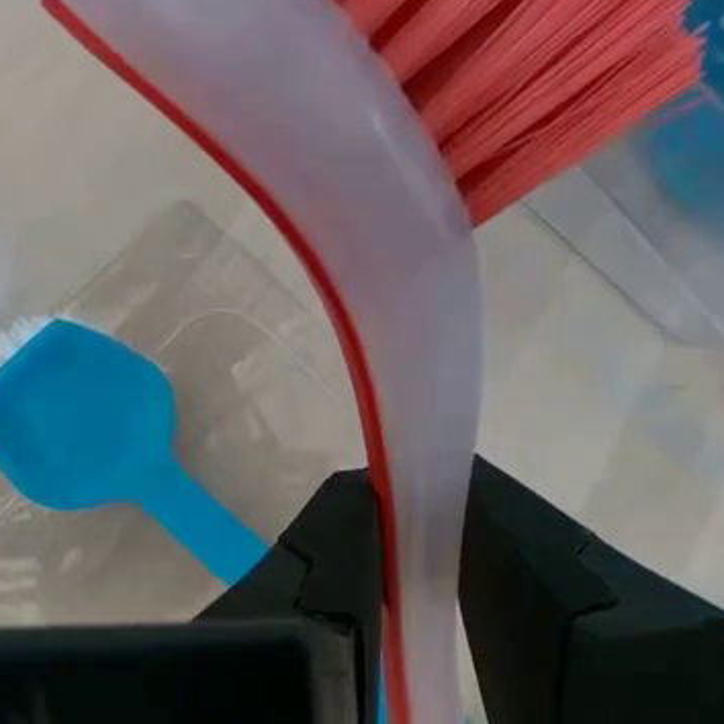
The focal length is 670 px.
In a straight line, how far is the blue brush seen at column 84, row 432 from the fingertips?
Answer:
The blue brush seen at column 84, row 432 is 3.2 inches away.
